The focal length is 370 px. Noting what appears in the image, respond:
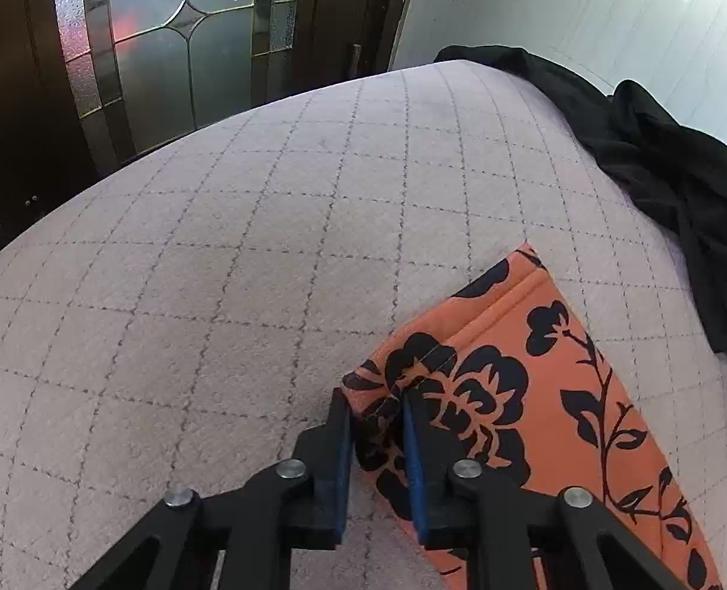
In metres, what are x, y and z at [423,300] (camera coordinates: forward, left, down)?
(0.153, -0.025, 0.002)

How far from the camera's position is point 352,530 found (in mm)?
102

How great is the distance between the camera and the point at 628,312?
6.73 inches

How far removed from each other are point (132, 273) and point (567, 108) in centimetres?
35.3

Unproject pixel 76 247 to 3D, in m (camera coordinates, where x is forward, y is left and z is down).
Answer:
(0.141, 0.144, -0.025)

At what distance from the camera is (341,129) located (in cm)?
21.1

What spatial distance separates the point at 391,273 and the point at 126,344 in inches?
4.51

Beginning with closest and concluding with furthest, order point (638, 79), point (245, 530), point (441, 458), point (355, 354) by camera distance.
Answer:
point (245, 530), point (441, 458), point (355, 354), point (638, 79)

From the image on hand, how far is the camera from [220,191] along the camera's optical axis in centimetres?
17.0

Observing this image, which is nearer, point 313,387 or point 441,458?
point 441,458

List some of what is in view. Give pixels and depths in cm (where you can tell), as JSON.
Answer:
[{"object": "sleeve", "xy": [523, 373], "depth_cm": 13.3}, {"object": "pale quilted bed cover", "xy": [165, 284], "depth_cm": 13.9}, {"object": "crumpled black garment", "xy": [702, 207]}]

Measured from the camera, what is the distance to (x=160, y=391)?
115mm

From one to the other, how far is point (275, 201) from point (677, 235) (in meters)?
0.306

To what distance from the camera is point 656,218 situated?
221mm

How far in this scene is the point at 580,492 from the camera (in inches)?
2.41

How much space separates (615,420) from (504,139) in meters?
0.200

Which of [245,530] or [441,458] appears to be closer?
[245,530]

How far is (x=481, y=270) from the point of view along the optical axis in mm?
166
